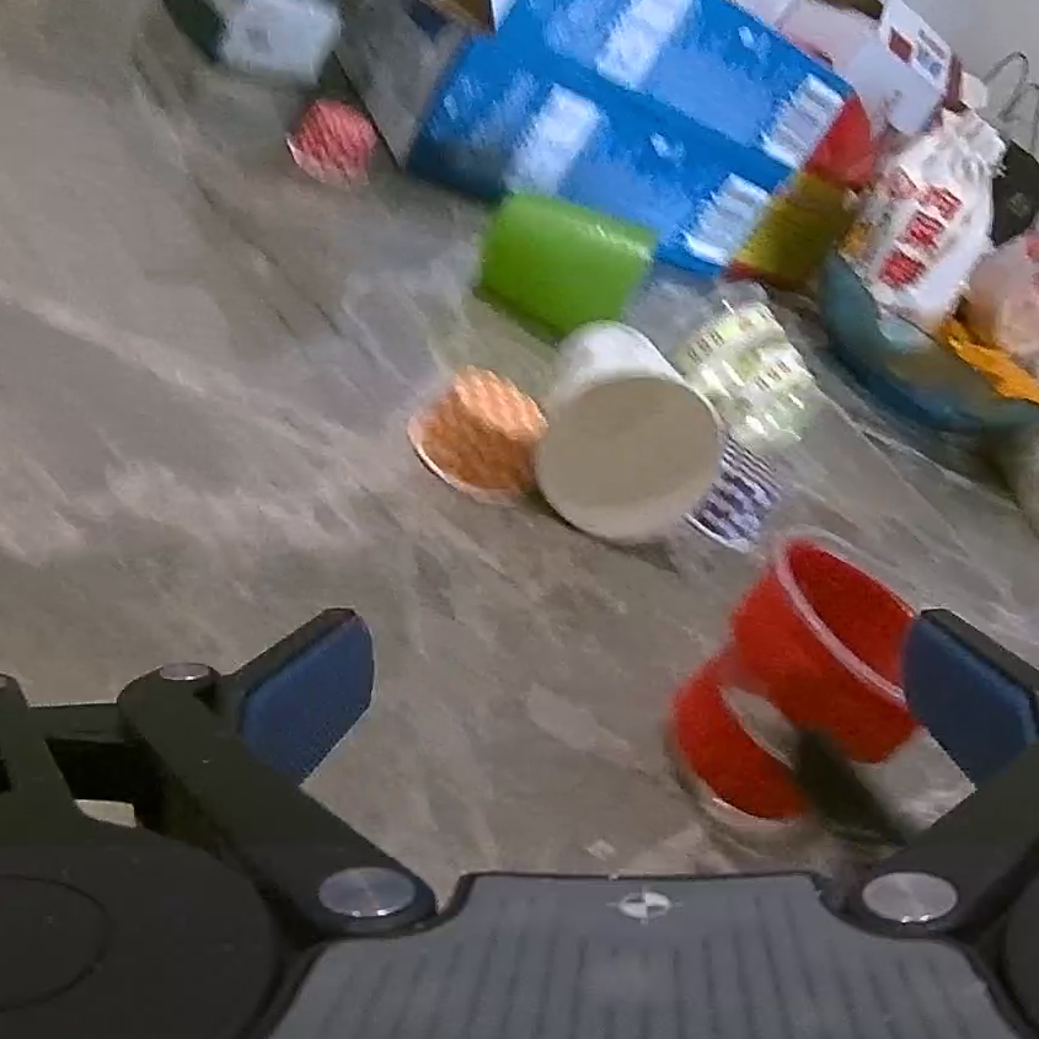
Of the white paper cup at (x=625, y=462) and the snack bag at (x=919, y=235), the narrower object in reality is the white paper cup.
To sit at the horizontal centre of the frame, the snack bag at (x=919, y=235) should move left.
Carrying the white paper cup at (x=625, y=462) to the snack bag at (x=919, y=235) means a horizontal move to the right in the frame.
